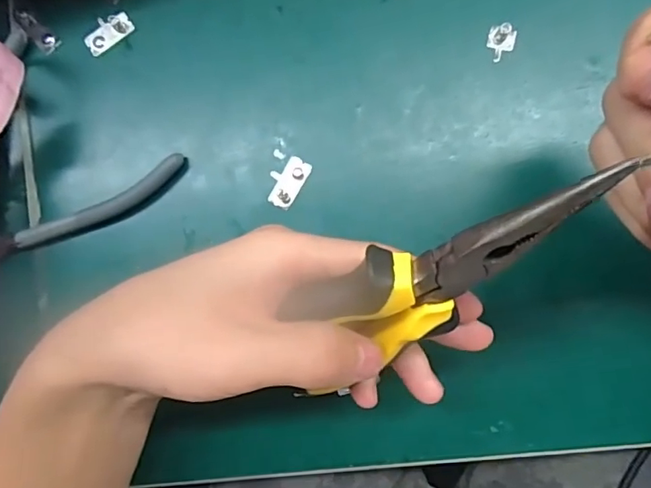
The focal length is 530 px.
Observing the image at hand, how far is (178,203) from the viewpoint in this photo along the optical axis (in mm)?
306

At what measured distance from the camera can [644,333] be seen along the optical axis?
28.5 cm

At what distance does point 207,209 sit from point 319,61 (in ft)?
0.35

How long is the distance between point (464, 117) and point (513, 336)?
125 mm

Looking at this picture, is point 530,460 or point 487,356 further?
point 530,460

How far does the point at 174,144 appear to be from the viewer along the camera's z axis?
30.6 centimetres

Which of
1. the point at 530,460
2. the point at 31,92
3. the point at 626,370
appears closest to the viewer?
the point at 626,370

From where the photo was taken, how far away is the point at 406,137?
0.982 ft

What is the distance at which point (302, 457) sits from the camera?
1.003 ft

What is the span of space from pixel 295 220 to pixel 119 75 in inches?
5.32

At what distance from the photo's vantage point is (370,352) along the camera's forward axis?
191 mm

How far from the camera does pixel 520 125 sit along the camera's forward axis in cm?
29.2

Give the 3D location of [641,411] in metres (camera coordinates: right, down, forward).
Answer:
(0.171, 0.091, 0.282)

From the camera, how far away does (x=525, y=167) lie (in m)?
0.29

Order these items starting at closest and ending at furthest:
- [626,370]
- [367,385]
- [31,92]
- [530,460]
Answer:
[367,385], [626,370], [31,92], [530,460]

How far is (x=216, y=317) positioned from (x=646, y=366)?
0.785 feet

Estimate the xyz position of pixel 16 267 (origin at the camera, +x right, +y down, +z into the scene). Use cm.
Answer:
(-17.7, 1.3, 30.6)

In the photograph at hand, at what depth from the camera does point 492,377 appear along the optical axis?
0.29 metres

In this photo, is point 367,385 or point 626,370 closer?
point 367,385

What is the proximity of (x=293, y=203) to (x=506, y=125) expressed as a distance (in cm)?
12.6

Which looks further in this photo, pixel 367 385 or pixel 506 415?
pixel 506 415

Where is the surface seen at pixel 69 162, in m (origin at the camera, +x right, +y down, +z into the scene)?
(-0.154, -0.049, 0.322)

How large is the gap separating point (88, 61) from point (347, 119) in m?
0.16
